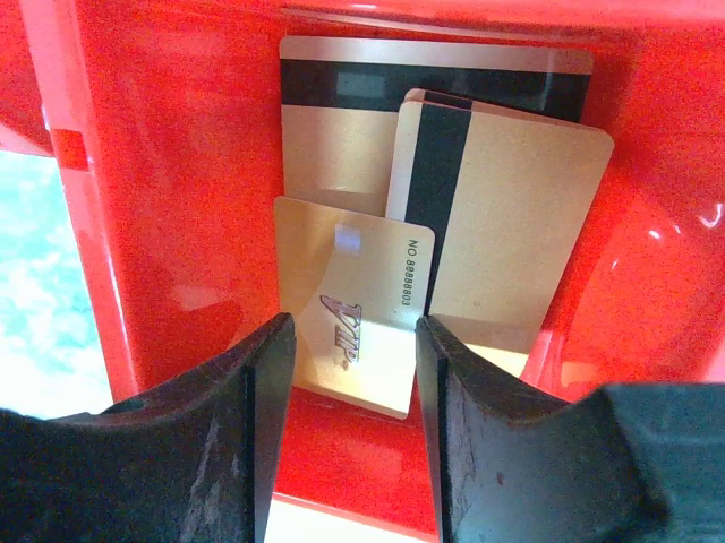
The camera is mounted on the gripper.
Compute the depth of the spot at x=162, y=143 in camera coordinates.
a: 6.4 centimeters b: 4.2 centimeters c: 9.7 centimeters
c

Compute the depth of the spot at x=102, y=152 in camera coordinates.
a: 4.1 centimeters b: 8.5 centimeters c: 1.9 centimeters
b

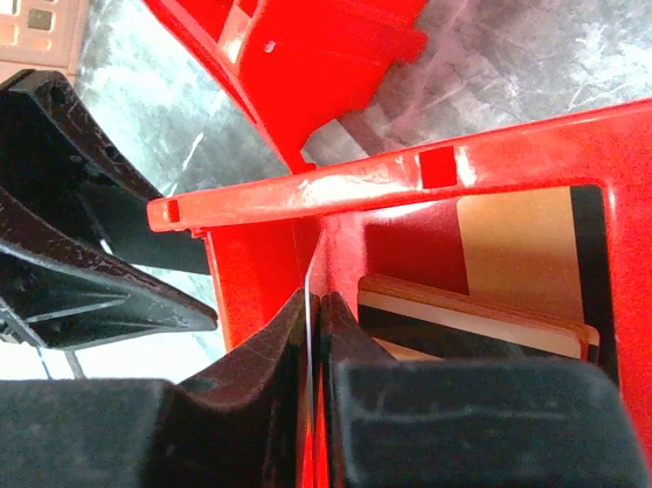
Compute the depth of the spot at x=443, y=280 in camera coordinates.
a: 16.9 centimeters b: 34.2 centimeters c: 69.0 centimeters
a

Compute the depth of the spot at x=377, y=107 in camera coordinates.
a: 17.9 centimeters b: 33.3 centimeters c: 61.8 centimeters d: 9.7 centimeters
a

